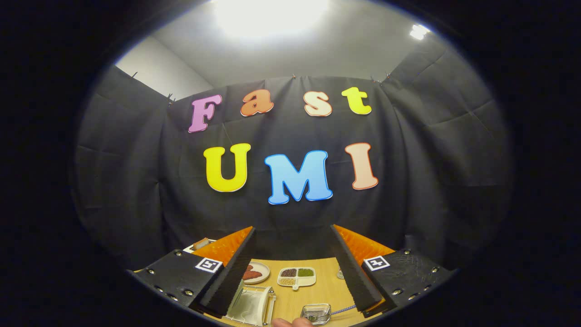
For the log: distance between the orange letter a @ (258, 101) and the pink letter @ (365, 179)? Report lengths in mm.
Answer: 832
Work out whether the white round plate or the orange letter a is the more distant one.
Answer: orange letter a
